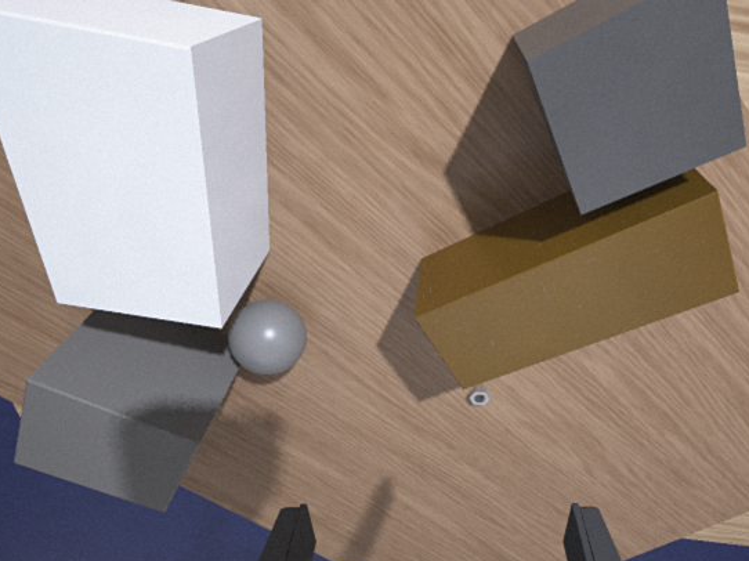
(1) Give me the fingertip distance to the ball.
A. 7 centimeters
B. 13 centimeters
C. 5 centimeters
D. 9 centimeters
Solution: B. 13 centimeters
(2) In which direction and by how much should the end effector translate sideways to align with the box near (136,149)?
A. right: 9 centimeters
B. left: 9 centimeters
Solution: B. left: 9 centimeters
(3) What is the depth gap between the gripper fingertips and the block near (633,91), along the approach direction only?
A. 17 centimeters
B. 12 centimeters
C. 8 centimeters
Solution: C. 8 centimeters
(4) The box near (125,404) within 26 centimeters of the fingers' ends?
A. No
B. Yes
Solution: B. Yes
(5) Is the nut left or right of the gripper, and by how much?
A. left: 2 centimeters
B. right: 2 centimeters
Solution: B. right: 2 centimeters
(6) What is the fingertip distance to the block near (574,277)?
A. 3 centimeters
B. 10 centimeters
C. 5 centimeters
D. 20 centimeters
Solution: B. 10 centimeters
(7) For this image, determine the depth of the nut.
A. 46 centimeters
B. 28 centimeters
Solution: B. 28 centimeters
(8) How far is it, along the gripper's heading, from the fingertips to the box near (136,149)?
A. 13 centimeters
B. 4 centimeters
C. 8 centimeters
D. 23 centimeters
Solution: C. 8 centimeters
